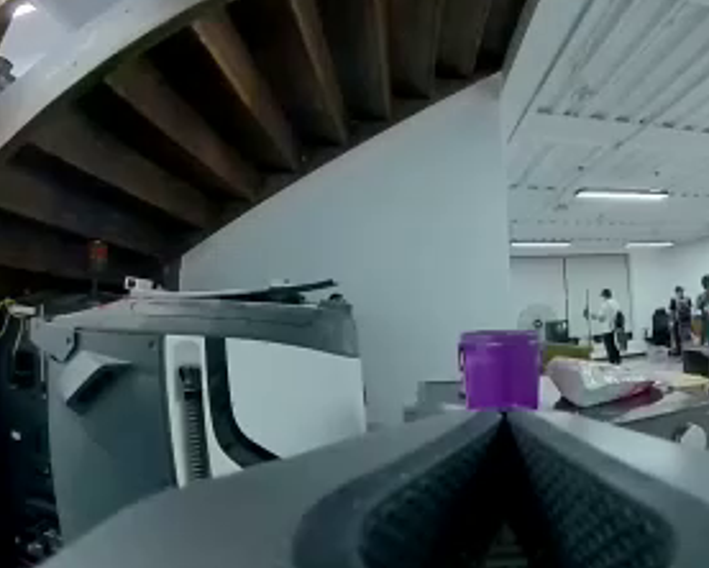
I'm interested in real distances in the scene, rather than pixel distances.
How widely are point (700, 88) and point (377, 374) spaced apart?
2.94m

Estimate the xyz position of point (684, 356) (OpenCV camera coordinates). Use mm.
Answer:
(3655, 1007, 3370)

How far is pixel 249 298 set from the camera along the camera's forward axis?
916mm

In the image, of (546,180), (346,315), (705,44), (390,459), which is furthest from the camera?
(546,180)

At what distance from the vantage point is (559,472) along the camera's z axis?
7.9 centimetres

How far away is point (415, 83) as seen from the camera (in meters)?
1.86

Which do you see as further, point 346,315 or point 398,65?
point 398,65

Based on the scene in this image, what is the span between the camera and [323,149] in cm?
205.9

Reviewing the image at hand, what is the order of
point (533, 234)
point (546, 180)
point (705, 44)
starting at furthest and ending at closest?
point (533, 234) > point (546, 180) > point (705, 44)

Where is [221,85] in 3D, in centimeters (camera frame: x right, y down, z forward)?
(-48.3, -64.3, 125.4)

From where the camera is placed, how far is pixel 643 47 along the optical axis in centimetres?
157.1

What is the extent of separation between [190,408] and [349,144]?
1.64m

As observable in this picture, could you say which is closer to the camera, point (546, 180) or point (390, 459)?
point (390, 459)

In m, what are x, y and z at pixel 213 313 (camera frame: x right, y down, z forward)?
(-0.276, 0.060, 0.796)

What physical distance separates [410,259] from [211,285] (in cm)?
106.9

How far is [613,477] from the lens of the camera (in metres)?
0.06

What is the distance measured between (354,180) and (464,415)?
205.4cm

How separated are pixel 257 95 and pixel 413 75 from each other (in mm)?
839

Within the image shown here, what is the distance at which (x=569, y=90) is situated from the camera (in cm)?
220.5

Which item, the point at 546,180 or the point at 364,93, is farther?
the point at 546,180

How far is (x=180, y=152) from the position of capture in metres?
1.46

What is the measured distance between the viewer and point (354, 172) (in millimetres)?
2070

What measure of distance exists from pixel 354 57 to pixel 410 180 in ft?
2.48
